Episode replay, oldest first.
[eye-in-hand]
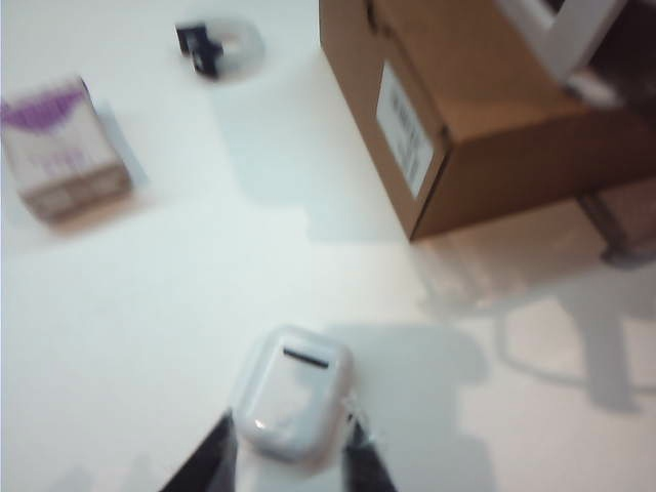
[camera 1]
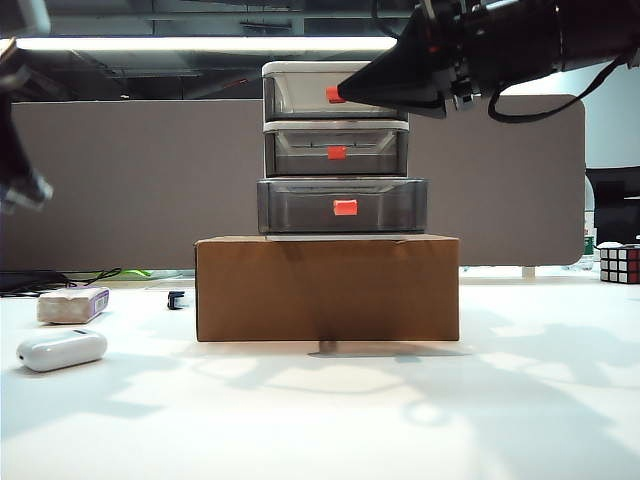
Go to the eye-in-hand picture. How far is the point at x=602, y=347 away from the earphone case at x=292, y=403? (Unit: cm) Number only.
16.7
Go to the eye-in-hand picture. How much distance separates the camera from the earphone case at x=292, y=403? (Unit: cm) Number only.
21.2
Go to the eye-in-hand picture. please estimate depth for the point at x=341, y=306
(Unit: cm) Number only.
25.2
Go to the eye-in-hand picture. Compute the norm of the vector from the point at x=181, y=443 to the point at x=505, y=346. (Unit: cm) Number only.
16.9
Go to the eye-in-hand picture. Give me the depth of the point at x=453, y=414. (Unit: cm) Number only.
23.0
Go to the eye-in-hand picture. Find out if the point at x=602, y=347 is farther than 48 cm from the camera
no
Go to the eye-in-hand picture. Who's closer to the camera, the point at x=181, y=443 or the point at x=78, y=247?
point at x=181, y=443
